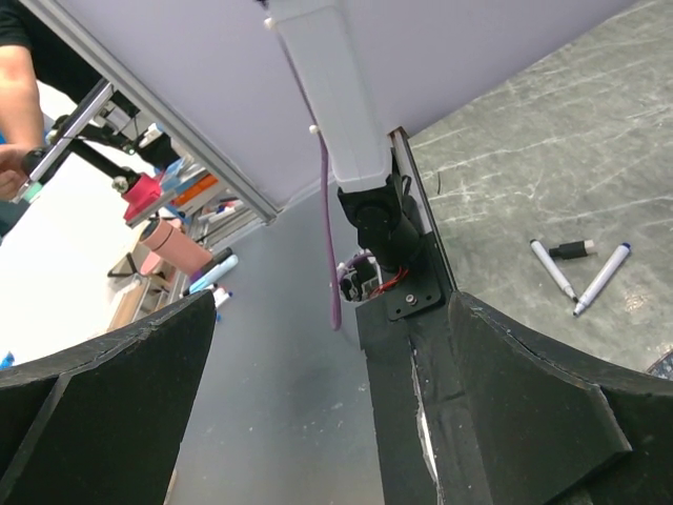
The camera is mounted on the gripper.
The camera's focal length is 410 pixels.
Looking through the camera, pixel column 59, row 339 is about 203.8 centimeters away.
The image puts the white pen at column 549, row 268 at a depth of 41.4 centimeters.
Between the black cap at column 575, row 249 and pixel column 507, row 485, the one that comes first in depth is pixel column 507, row 485.
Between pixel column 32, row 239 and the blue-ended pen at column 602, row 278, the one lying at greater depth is pixel column 32, row 239.
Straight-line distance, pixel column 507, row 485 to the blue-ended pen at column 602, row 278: 34.4 centimeters.
